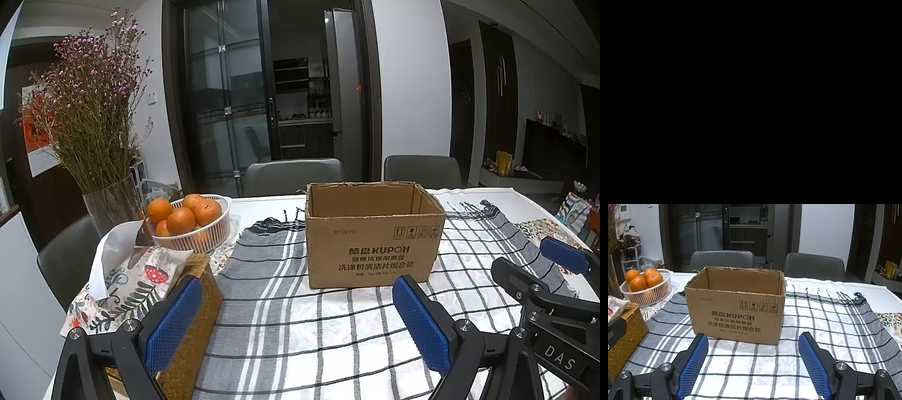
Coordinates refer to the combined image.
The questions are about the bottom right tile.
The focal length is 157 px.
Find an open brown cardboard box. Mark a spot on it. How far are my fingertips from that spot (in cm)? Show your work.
Where the fingertips would meet: pixel (754, 337), depth ≈ 12.9 cm
Open brown cardboard box: pixel (736, 304), depth ≈ 33.4 cm
Forward = object depth - fingertip depth = 33.4 - 12.9 = 20.5 cm
Right of the fingertips ≈ -3.5 cm
Down from the fingertips ≈ -1.4 cm
Total distance = √(forward² + right² + down²) = √(20.5² + (-3.5)² + (-1.4)²) = 20.8 cm
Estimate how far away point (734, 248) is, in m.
3.480
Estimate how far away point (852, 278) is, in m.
2.681
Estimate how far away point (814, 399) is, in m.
0.244
